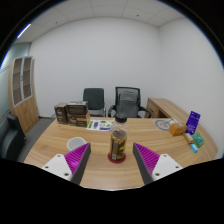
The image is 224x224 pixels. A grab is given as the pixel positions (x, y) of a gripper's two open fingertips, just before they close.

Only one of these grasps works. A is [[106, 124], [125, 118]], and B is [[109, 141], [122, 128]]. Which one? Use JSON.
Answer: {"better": "A", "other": "finger_hits_object"}

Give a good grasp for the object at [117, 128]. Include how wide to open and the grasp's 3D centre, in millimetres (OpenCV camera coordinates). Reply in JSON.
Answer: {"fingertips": [[109, 120], [131, 126]], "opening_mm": 82, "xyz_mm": [26, 42, 300]}

